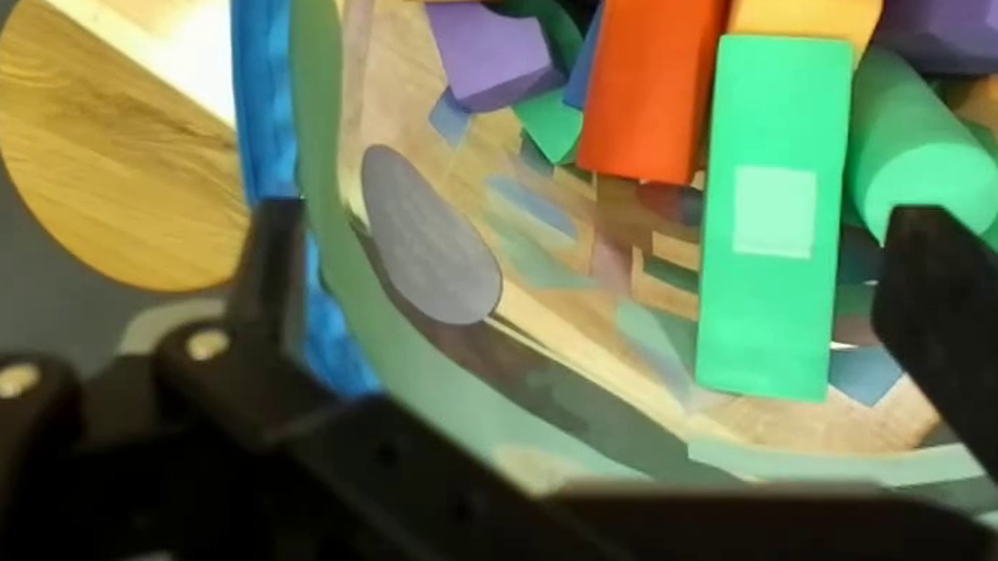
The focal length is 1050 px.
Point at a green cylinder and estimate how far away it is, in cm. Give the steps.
Location: (924, 156)
Edge pixels: (854, 205), (953, 116)
Size in the image = sqrt((953 - 854)**2 + (205 - 116)**2) = 133 px
True size ~ 4.0 cm
Depth = focal length * true size / size in the image = 1050 * 4.0 / 133 = 31.6 cm
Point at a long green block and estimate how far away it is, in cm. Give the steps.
Location: (771, 213)
Edge pixels: (758, 394), (786, 37)
Size in the image = sqrt((786 - 758)**2 + (394 - 37)**2) = 358 px
True size ~ 10.4 cm
Depth = focal length * true size / size in the image = 1050 * 10.4 / 358 = 30.5 cm
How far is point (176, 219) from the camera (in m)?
0.98
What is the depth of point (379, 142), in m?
0.31
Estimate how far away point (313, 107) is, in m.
0.24
